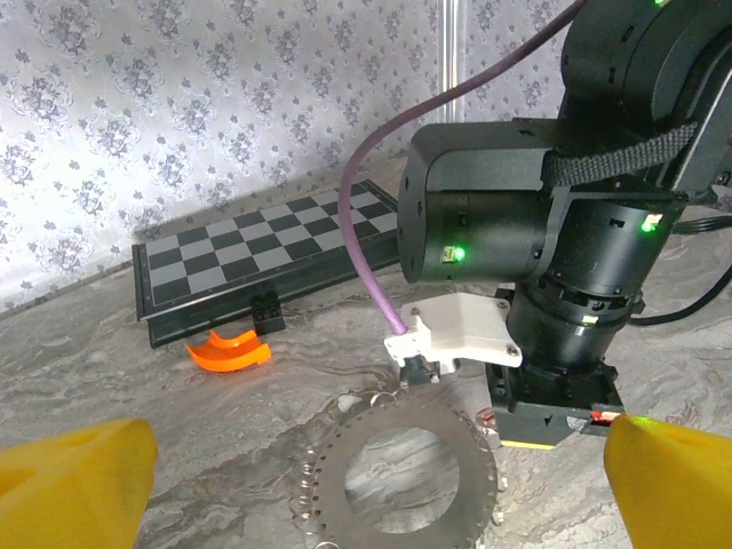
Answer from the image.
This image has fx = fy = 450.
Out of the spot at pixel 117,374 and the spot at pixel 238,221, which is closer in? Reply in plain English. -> The nearer one is the spot at pixel 117,374.
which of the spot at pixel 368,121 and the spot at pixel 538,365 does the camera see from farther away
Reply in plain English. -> The spot at pixel 368,121 is the farther one.
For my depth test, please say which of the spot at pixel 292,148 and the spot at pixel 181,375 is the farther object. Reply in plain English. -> The spot at pixel 292,148, by depth.
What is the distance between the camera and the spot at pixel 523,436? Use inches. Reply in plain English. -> Its depth is about 11.2 in.
